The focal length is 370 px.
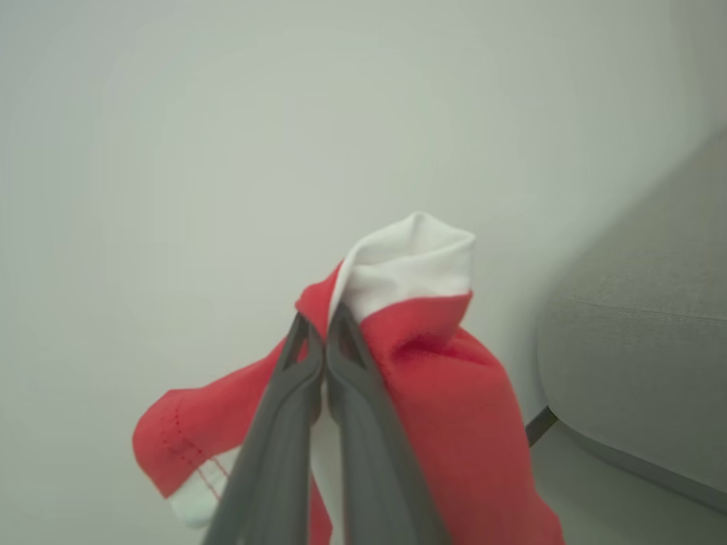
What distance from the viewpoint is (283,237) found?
1.431 feet

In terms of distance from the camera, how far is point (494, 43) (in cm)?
56.2

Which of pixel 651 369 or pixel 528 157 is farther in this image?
pixel 528 157

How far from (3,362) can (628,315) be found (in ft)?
2.24

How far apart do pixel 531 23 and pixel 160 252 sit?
2.149 feet

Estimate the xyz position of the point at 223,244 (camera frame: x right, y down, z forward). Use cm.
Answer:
(-15.6, -3.1, 40.1)

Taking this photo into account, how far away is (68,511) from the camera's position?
0.35 m

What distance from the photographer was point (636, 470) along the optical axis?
579 mm

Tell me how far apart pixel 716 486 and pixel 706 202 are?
382 millimetres

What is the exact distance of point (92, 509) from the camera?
365 mm

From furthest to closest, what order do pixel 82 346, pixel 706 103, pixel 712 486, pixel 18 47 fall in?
pixel 706 103, pixel 712 486, pixel 82 346, pixel 18 47

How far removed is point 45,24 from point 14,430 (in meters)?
0.38

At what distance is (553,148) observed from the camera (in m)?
0.66

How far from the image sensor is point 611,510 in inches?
22.61

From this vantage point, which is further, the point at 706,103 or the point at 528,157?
the point at 706,103

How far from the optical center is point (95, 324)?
347 mm

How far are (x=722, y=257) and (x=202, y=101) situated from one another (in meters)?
0.60

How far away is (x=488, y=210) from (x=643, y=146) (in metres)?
0.46

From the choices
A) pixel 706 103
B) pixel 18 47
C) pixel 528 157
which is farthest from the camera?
pixel 706 103

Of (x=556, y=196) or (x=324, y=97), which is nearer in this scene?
(x=324, y=97)

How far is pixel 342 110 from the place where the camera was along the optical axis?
451mm

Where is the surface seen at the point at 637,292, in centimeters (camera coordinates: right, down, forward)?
(33.7, 2.5, 47.5)

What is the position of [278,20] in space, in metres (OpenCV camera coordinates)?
(-0.092, -0.276, 0.384)
